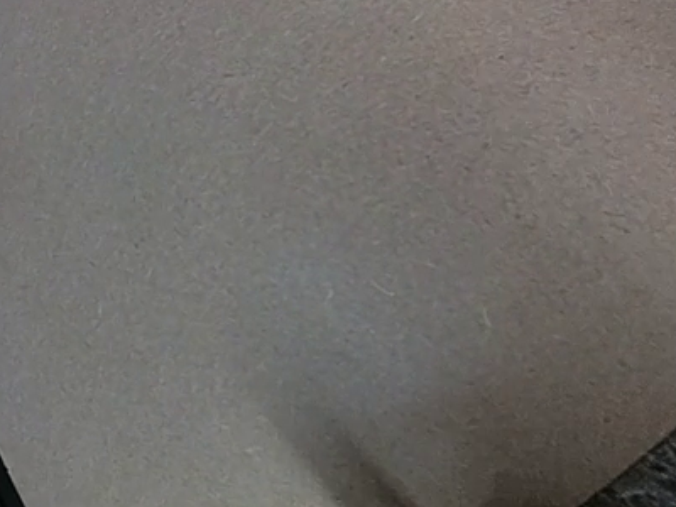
* **the surface at (x=185, y=190)–the surface at (x=534, y=305) distance:** 9.2cm
* **estimated depth of the surface at (x=185, y=190):** 14.8cm
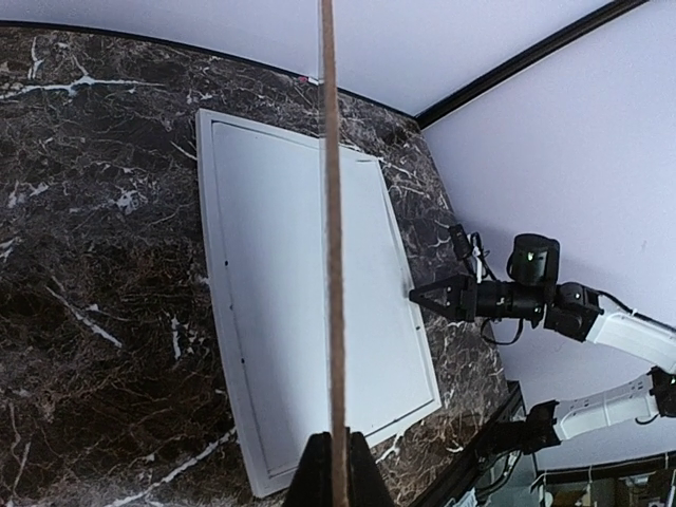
* **the surface at (x=50, y=193)–the surface at (x=471, y=220) distance:** 86.6cm
* **estimated depth of the surface at (x=50, y=193):** 26.4cm
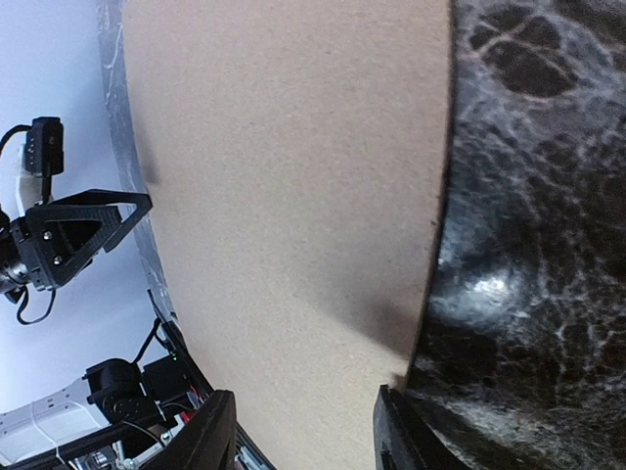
* **the surface at (x=152, y=284)–the surface at (x=448, y=243) distance:** 53.9cm
* **estimated depth of the surface at (x=448, y=243):** 6.7cm
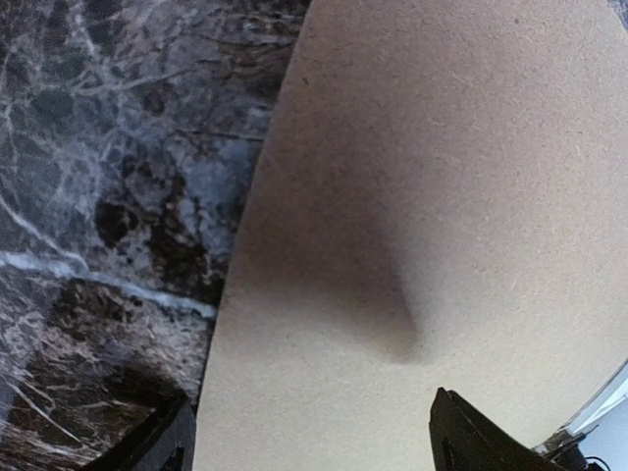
* **the surface at (x=566, y=406)–the surface at (x=449, y=193) distance:** 30.6cm
* **estimated depth of the surface at (x=79, y=286):** 6.5cm
